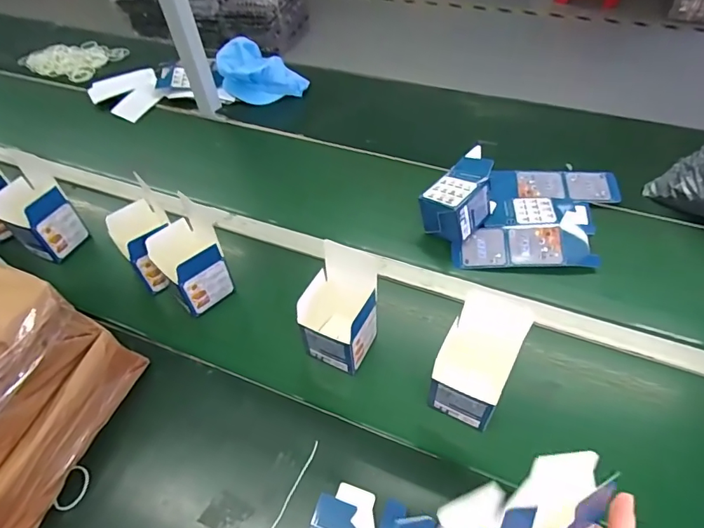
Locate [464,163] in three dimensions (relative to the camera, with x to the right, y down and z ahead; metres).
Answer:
(0.198, -0.178, 0.812)

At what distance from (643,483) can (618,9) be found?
94.34 inches

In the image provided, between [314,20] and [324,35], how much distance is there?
0.290ft

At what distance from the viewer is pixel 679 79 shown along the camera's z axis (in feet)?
7.565

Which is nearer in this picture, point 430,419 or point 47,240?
point 430,419

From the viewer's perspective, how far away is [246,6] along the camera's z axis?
2167 millimetres

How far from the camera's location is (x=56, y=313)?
0.535 metres

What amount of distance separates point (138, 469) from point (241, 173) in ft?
3.155

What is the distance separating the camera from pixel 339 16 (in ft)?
7.988

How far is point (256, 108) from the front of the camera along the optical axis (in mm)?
1088

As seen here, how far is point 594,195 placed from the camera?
82.2 centimetres

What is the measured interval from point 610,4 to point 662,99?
0.557 metres

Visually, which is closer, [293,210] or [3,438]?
[3,438]

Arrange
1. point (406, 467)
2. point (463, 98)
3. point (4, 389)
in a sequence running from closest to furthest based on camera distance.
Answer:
point (4, 389) → point (406, 467) → point (463, 98)

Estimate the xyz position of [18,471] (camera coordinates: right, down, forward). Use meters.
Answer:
(-0.373, 0.232, 0.514)

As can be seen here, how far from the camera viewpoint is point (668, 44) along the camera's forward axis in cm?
222.9

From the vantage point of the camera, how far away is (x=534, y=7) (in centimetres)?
238.3

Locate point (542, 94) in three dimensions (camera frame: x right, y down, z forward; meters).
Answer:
(1.063, -0.950, 2.568)

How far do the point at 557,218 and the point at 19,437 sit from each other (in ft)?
2.696

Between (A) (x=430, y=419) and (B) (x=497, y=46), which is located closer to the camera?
(A) (x=430, y=419)

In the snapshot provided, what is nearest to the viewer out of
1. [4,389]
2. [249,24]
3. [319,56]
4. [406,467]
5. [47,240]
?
[4,389]

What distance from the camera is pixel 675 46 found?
2.227m

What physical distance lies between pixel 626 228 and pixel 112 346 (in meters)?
0.973
